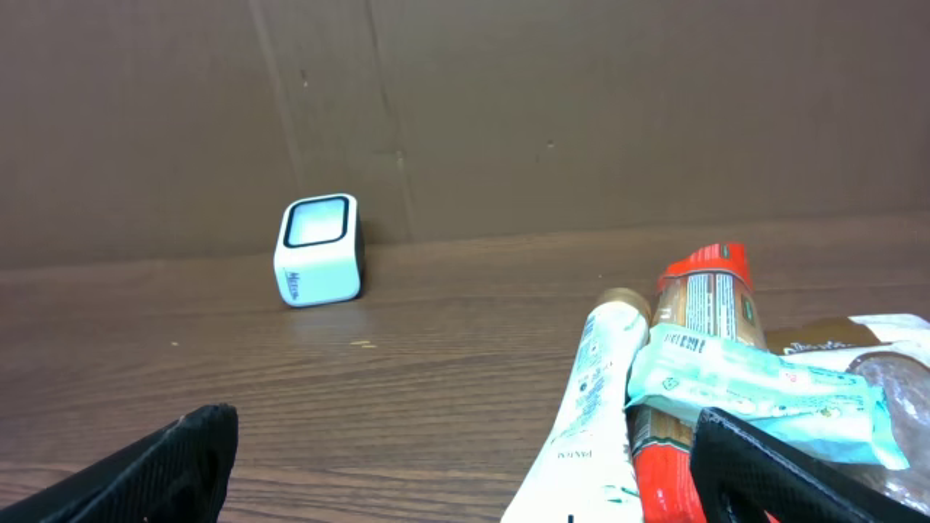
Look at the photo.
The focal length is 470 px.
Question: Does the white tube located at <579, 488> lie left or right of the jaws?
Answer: right

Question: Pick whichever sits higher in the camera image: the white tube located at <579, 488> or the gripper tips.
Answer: the gripper tips

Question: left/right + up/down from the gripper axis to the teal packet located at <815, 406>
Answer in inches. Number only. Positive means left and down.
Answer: (-7.1, 3.7)

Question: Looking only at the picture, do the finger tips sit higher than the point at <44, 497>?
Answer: yes

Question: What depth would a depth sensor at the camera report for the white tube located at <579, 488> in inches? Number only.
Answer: 9.5

